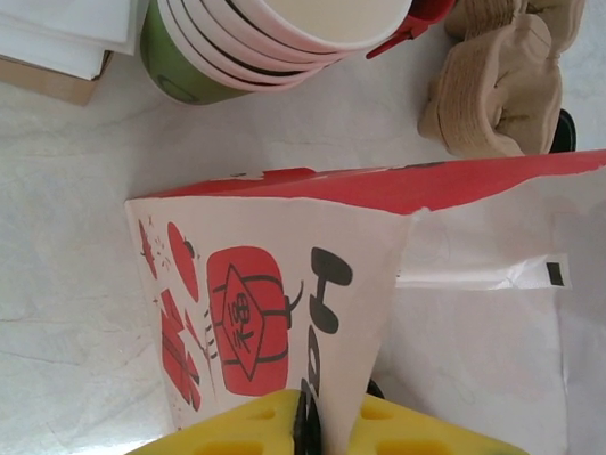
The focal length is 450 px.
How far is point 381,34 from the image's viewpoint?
7.01 inches

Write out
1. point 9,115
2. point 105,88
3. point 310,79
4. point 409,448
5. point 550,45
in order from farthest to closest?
1. point 550,45
2. point 310,79
3. point 105,88
4. point 9,115
5. point 409,448

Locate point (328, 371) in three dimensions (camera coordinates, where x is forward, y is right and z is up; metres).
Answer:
(0.075, 0.004, -0.024)

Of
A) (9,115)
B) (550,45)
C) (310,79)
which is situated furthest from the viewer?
(550,45)

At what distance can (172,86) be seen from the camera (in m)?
0.272

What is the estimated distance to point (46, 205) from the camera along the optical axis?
0.270 metres

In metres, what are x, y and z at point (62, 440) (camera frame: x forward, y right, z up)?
(0.277, -0.151, -0.134)

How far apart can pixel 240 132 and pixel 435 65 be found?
219 millimetres

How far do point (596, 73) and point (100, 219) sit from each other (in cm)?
63.6

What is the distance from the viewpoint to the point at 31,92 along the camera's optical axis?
265 millimetres

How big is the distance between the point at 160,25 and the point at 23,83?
9.3cm

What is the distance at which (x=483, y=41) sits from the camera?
355 millimetres

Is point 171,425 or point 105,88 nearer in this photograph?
point 105,88

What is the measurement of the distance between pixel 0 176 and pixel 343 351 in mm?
263

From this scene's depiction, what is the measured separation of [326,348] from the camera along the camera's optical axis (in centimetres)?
7.6

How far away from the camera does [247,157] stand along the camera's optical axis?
336 millimetres

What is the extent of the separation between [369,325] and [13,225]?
0.265 m

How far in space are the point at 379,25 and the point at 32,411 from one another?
0.287 metres

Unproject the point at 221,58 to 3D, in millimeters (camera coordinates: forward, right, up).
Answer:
(197, -35, 73)

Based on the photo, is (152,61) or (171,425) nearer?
(152,61)

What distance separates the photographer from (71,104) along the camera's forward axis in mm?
276

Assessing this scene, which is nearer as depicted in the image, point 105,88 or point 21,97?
point 21,97

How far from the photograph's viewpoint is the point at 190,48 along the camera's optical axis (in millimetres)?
204
